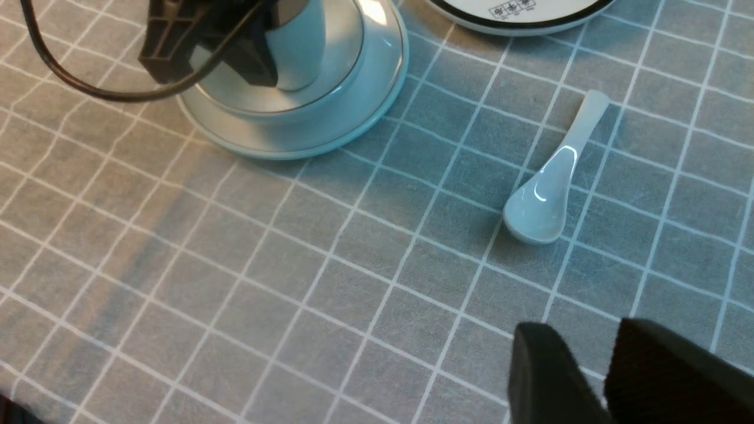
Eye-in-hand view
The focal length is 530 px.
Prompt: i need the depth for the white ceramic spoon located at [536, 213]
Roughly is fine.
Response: It's about 35 cm away.

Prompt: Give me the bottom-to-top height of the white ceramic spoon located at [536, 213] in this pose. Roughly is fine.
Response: It stands 2 cm high.

